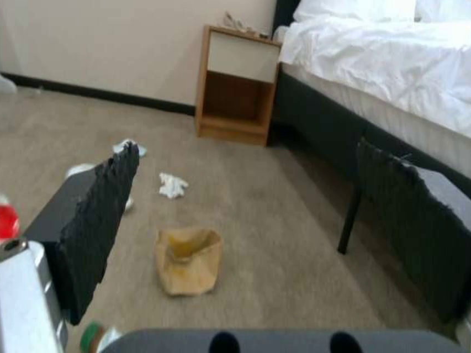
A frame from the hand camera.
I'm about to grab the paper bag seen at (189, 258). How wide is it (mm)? About 158 mm, judging by the image.
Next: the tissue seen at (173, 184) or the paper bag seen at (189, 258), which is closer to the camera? That's the paper bag.
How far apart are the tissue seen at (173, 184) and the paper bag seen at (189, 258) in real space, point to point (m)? Somewhere around 0.344 m.
